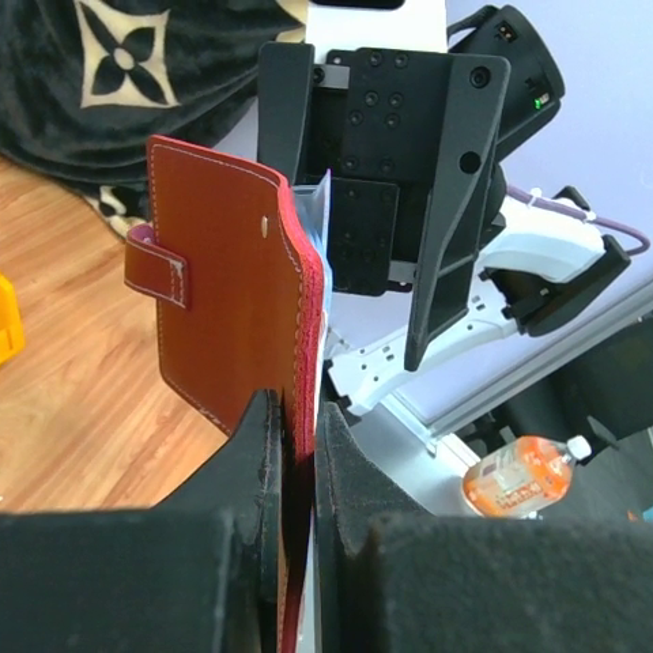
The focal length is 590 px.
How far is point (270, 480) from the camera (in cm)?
9.2
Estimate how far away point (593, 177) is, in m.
0.756
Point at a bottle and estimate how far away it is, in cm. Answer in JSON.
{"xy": [517, 482], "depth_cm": 89.3}
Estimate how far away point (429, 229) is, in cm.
20.3
